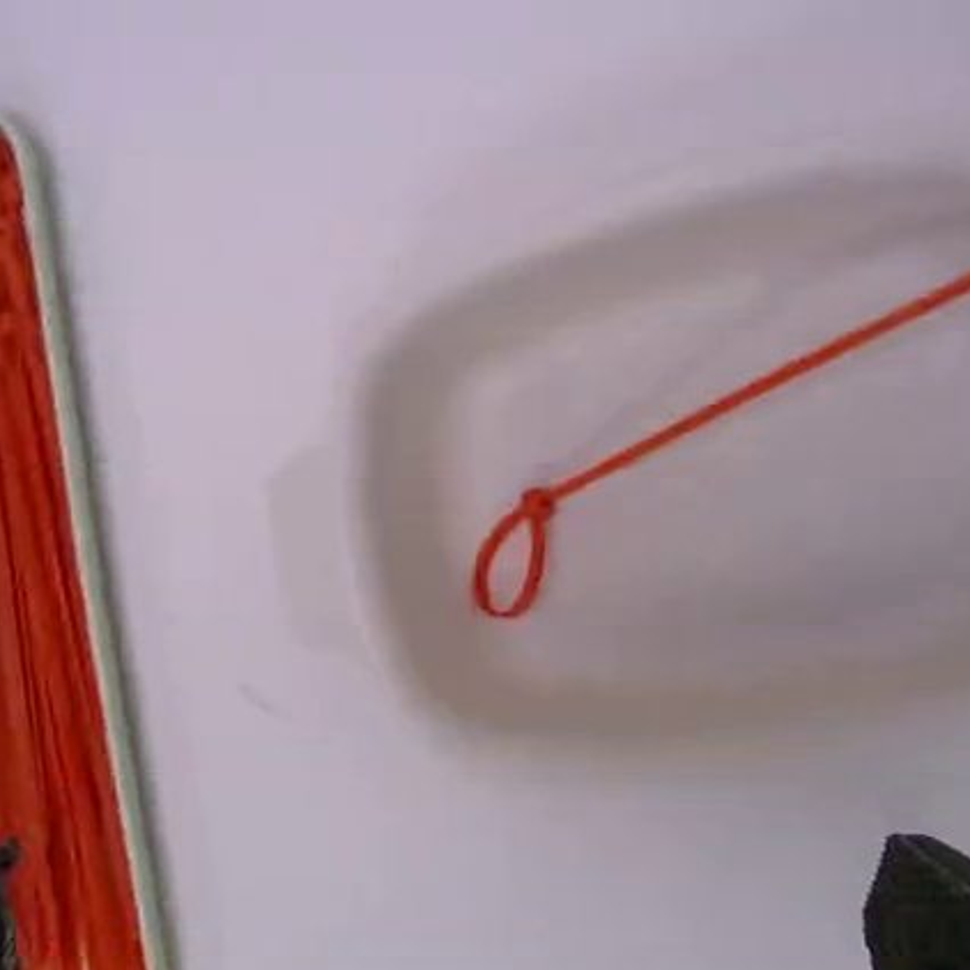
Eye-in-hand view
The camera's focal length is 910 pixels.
fingertip-to-tray at (113,693) distance: 26.6 centimetres
sideways alignment to the white bowl at (396,426): left by 1.7 centimetres
approach-axis distance from the fingertips to the white bowl at (396,426): 21.4 centimetres
